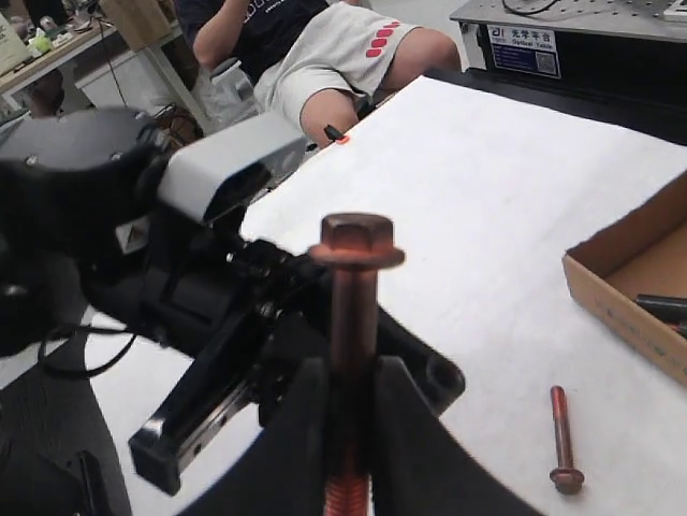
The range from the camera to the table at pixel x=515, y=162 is 0.580 m.
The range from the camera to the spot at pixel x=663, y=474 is 0.322 m.
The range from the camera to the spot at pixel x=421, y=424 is 0.082 m.
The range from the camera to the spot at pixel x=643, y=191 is 0.483 m.
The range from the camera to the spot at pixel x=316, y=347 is 0.195 m.
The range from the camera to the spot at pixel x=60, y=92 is 3.062 m.
